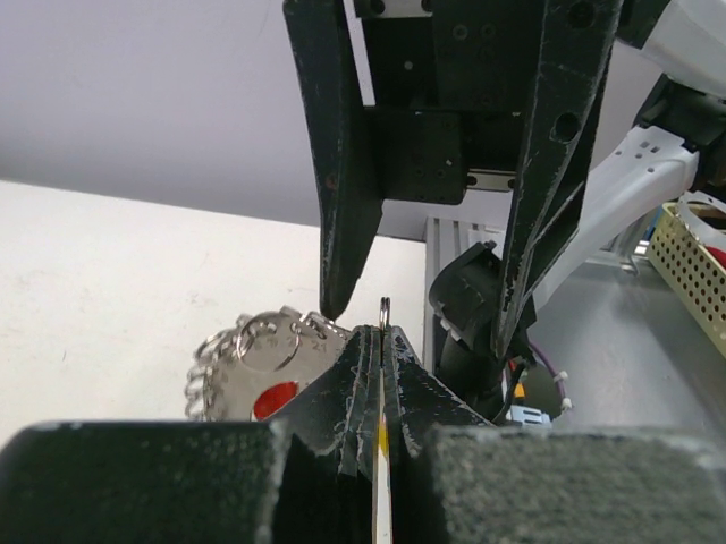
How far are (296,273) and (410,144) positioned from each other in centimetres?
41.1

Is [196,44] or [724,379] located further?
[196,44]

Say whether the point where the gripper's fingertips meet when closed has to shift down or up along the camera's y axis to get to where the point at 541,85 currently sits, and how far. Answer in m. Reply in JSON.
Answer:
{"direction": "up", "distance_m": 0.079}

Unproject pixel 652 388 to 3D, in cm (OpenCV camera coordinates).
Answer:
(31.8, 12.8, 52.0)

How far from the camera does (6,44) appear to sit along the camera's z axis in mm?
659

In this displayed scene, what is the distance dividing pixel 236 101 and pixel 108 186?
0.854 ft

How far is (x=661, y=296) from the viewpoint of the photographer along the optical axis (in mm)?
655

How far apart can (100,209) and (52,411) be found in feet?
1.072

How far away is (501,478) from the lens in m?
0.031

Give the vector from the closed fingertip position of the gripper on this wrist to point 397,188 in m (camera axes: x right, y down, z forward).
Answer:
(0.011, -0.059, 0.085)

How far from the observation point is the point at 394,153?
0.722 ft

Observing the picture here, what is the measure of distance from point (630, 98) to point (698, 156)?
0.242 m

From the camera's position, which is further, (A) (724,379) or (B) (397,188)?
(A) (724,379)

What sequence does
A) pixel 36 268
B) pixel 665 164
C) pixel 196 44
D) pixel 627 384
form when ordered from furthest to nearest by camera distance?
1. pixel 196 44
2. pixel 36 268
3. pixel 627 384
4. pixel 665 164

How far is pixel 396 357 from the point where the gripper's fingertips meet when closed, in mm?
38

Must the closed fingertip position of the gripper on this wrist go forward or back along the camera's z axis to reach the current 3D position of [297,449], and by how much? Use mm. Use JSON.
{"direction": "back", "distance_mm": 110}

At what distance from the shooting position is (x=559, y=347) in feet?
1.833

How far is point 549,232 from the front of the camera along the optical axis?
200 mm

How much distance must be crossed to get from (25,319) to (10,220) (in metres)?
0.192

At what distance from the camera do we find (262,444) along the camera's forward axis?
0.034 metres

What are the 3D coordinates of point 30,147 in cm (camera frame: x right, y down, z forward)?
(-49.1, -18.3, 74.7)

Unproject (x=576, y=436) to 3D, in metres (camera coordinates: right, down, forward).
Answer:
(0.015, 0.011, 0.033)

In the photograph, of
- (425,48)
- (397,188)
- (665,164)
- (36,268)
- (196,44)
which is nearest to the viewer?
(425,48)

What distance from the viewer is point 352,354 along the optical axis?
115 mm

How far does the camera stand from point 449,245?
0.689m

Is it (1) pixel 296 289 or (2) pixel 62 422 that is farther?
(1) pixel 296 289

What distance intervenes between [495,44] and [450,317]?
0.900 feet
